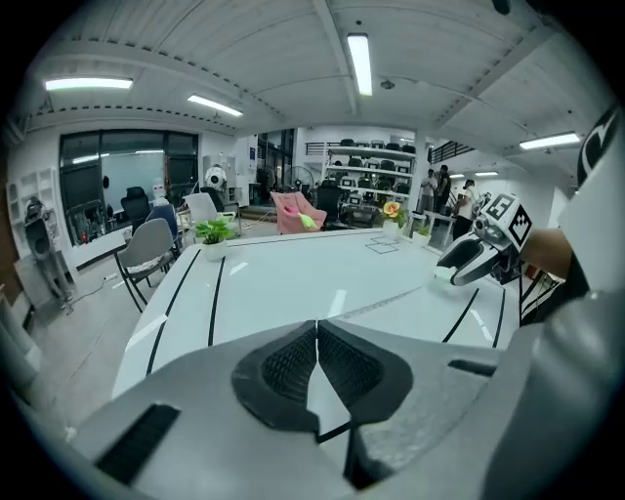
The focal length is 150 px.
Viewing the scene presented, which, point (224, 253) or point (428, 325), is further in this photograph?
point (224, 253)

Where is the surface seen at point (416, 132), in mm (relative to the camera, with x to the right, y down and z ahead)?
(2373, -2689, 2474)

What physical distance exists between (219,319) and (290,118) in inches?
188.62

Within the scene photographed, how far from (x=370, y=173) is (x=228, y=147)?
441.9cm

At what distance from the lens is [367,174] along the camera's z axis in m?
3.21

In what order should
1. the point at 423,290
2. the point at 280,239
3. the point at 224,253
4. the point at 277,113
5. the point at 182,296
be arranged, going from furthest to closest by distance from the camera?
1. the point at 277,113
2. the point at 280,239
3. the point at 224,253
4. the point at 423,290
5. the point at 182,296

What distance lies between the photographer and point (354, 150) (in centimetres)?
285.8

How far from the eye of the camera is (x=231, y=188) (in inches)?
163.65

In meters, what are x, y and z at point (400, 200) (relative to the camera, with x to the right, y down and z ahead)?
(2.019, -1.108, 3.057)

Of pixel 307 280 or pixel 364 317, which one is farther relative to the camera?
pixel 307 280

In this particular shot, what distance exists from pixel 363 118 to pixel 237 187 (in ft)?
13.35

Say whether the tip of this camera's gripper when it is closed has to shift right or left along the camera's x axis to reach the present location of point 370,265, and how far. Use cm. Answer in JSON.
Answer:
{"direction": "right", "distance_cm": 13.3}

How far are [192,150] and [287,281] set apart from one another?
17.186ft

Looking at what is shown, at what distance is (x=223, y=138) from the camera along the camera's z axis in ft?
11.67

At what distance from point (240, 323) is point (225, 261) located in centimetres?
19.5

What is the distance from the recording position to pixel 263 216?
404.6 centimetres

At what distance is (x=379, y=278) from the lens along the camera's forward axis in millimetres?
297

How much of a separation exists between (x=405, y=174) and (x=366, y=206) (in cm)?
111.6

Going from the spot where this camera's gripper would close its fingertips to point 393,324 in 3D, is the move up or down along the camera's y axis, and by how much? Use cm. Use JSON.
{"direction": "down", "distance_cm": 5.7}

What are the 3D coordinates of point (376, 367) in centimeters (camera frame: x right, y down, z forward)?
(3.4, 6.5, 6.4)

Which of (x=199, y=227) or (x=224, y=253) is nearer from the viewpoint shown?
(x=199, y=227)

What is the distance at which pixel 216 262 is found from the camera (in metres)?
0.31

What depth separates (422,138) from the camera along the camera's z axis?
2483mm

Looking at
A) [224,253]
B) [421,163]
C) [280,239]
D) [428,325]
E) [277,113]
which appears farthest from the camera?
[277,113]

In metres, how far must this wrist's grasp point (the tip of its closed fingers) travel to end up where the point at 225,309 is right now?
0.17

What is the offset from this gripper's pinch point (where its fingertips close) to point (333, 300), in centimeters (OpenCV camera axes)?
(2.4, 3.2, 12.3)

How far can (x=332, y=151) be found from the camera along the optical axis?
10.266 feet
